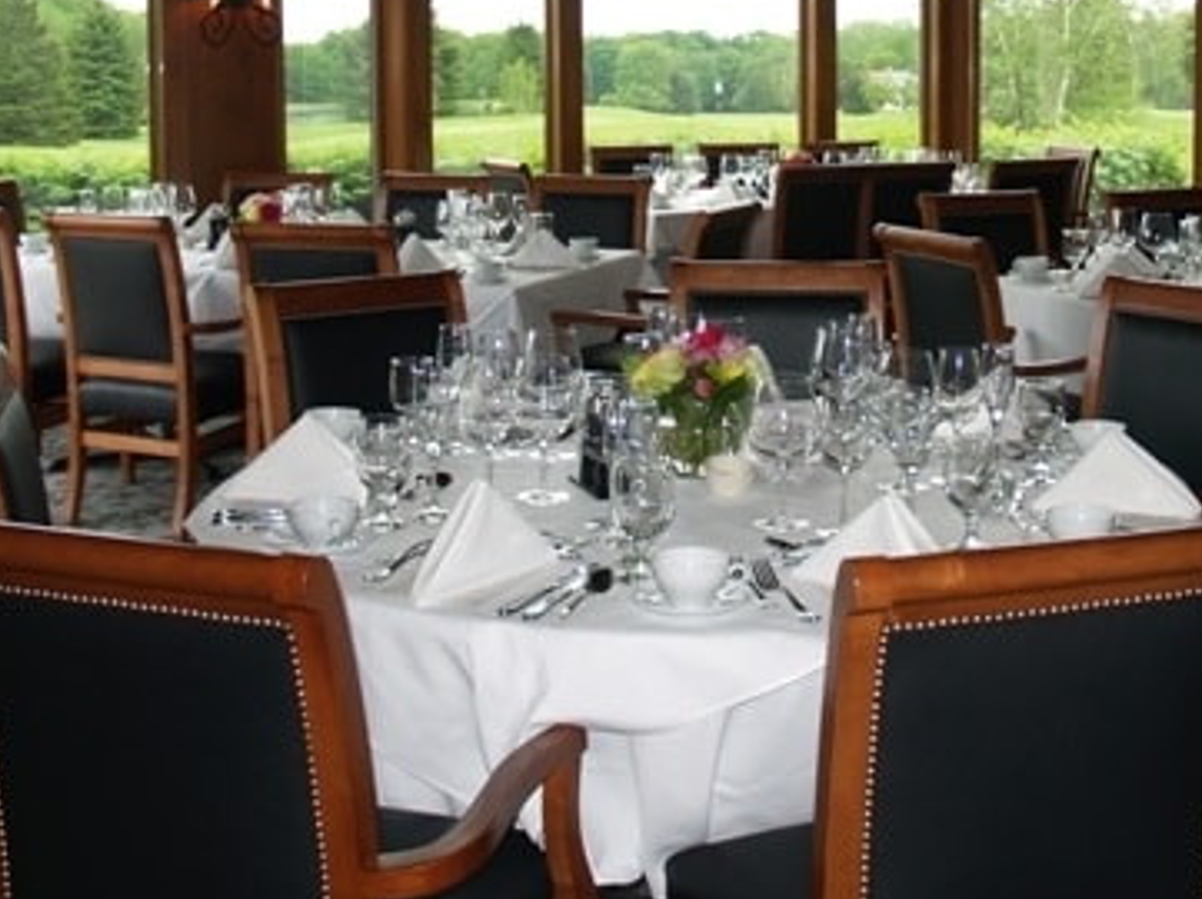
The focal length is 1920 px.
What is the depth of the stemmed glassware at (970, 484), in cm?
289.3
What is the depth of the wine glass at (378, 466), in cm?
299.6
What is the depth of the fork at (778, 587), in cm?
256.8
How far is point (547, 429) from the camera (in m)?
3.35
